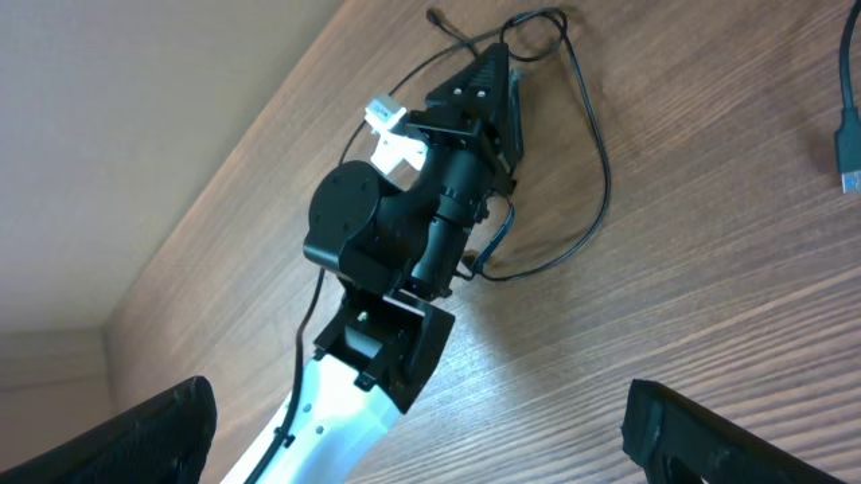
Seen from the hand camera, aiming at the plug located at [848, 136] calls for a shift up.
Aligning the TCP with the plug located at [848, 136] requires a shift to the right.
The remaining forward travel before the fingers are even with the plug located at [848, 136] is 18.0 centimeters.
